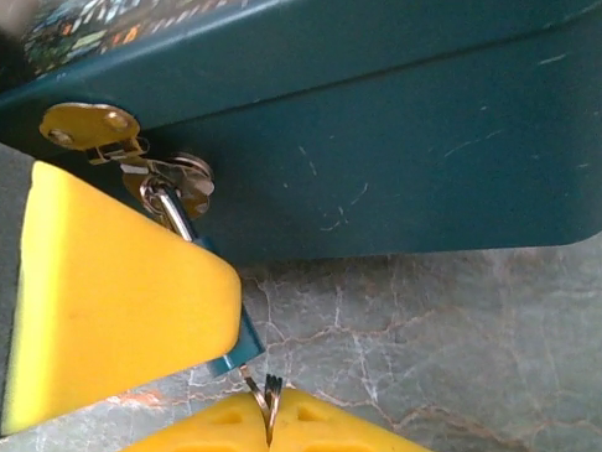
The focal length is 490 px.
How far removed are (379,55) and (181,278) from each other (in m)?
0.043

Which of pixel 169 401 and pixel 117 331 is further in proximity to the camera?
pixel 169 401

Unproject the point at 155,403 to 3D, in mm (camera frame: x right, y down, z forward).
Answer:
(-50, 61, 163)

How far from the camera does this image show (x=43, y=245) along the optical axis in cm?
5.9

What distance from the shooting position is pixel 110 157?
0.296ft

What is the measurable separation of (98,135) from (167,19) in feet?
0.089

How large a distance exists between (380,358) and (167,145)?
0.269 ft

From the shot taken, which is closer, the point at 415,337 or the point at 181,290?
the point at 181,290

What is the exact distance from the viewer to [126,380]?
65 millimetres

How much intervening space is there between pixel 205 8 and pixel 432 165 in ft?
0.136

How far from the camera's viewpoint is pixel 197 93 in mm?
74

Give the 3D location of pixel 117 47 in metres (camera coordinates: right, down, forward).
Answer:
(-0.028, -0.027, 0.073)

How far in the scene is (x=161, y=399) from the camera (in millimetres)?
162

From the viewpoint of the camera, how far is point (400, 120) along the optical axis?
0.071m

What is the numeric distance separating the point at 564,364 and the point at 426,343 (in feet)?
0.102

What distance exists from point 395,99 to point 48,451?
189 mm

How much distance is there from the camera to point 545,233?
8.8 centimetres

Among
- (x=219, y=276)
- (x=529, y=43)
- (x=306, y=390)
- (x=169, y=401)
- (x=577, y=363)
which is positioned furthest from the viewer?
(x=169, y=401)

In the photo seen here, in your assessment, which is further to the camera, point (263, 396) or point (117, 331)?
point (263, 396)

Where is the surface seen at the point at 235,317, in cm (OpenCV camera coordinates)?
(-1.2, 1.6, 8.4)

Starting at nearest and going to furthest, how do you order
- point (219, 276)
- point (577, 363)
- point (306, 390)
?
1. point (219, 276)
2. point (577, 363)
3. point (306, 390)

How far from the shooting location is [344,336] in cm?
14.0

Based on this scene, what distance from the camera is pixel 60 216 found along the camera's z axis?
0.060 m
